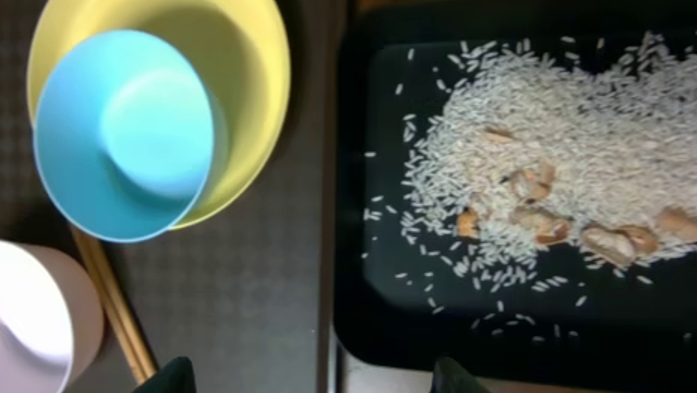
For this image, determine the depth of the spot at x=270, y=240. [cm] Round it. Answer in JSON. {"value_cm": 30}
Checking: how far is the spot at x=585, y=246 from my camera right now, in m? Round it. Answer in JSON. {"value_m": 0.27}
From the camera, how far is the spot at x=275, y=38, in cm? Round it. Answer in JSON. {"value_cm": 29}
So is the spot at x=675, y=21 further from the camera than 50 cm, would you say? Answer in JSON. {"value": false}
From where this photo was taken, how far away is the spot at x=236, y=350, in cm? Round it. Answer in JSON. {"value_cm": 31}
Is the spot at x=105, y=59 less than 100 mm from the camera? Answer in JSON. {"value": false}
